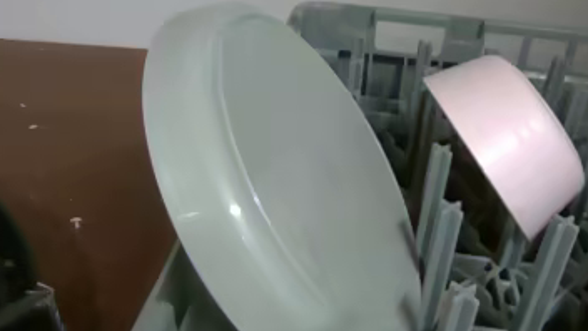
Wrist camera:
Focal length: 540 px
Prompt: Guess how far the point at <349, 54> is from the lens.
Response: 474 millimeters

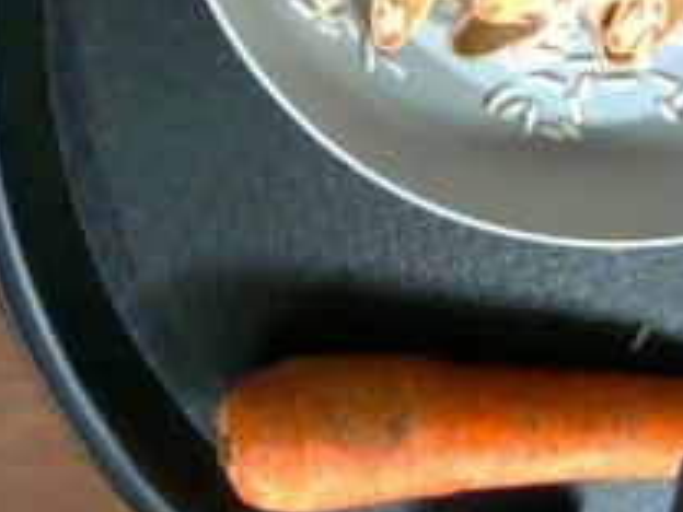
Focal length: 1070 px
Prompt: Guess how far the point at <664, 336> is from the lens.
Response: 256 millimeters

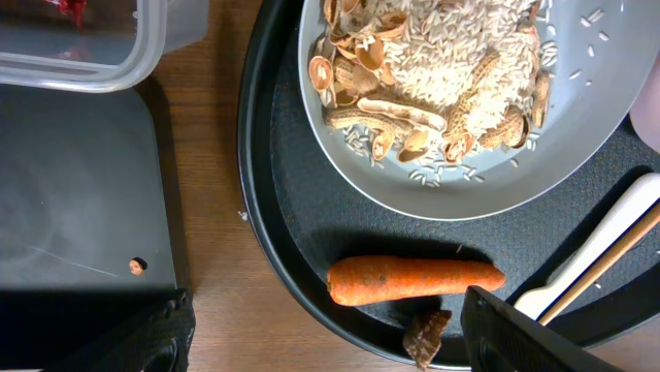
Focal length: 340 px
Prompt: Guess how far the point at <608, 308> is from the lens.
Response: 273 millimeters

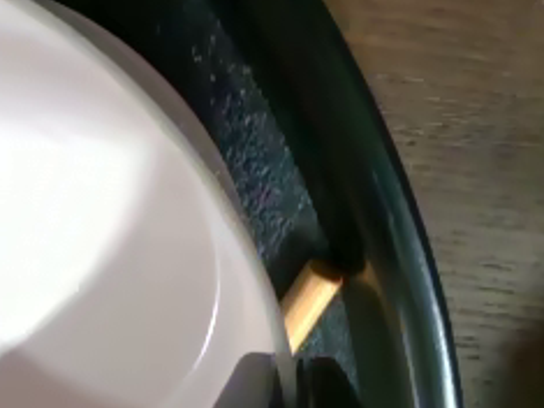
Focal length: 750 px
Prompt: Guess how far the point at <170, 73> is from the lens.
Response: 123 millimeters

